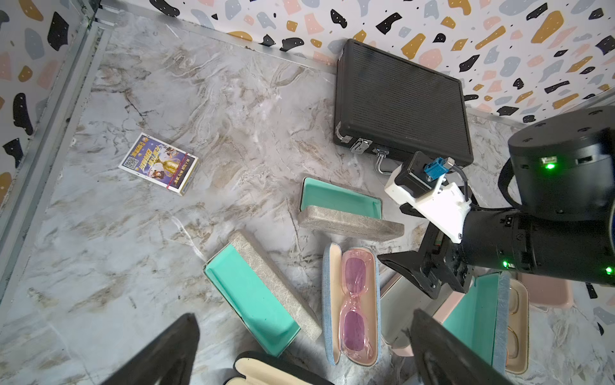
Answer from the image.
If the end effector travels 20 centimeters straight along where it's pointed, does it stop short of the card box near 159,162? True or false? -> True.
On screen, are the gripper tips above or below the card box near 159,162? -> Below.
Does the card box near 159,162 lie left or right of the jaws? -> Left.
